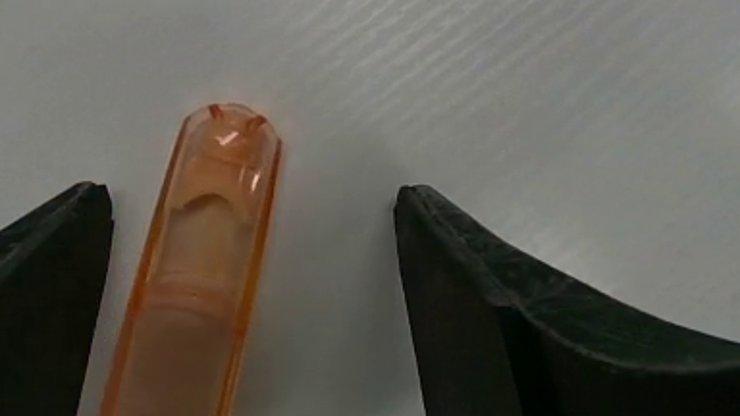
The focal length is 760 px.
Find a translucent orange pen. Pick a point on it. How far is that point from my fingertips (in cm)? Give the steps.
Where the fingertips would meet: at (249, 199), depth ≈ 14.9 cm
Translucent orange pen: at (168, 395), depth ≈ 15.2 cm
Ahead = object depth - fingertip depth = 15.2 - 14.9 = 0.3 cm
Right of the fingertips ≈ -1.7 cm
Down from the fingertips ≈ 4.0 cm
Straight-line distance = √(ahead² + right² + down²) = √(0.3² + (-1.7)² + 4.0²) = 4.4 cm
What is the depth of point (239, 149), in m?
0.148
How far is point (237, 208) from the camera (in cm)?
14.9
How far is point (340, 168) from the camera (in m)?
0.154
